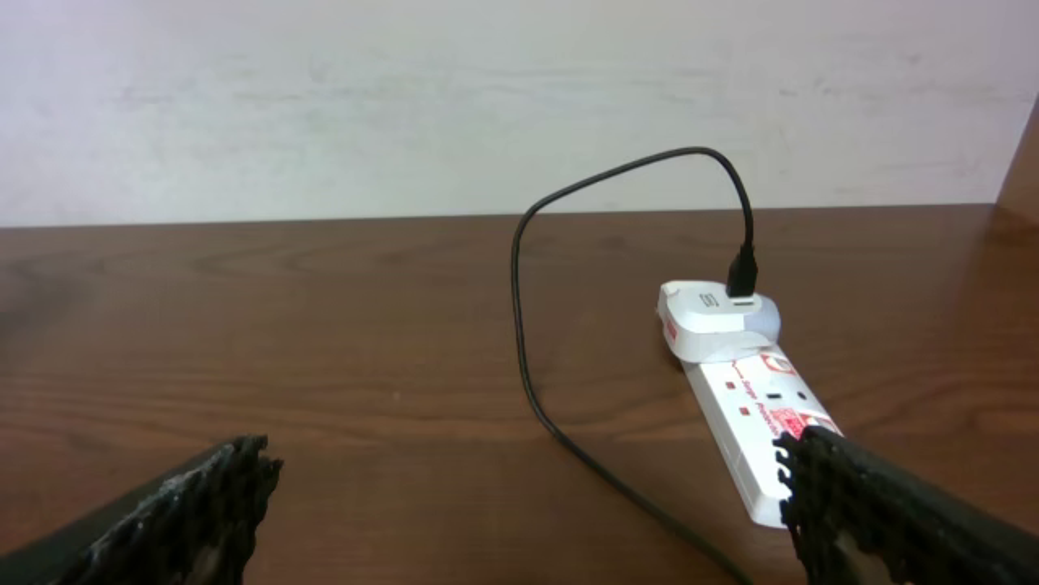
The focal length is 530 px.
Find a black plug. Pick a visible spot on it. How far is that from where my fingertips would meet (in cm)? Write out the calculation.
Where the fingertips would meet: at (513, 483), depth ≈ 9.5 cm
Black plug: at (741, 283), depth ≈ 34.0 cm
Ahead = object depth - fingertip depth = 34.0 - 9.5 = 24.5 cm
Right of the fingertips ≈ 14.7 cm
Down from the fingertips ≈ -3.9 cm
Straight-line distance = √(ahead² + right² + down²) = √(24.5² + 14.7² + (-3.9)²) = 28.8 cm
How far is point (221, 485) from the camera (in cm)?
7.9
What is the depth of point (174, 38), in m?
0.53
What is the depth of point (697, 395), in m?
0.33
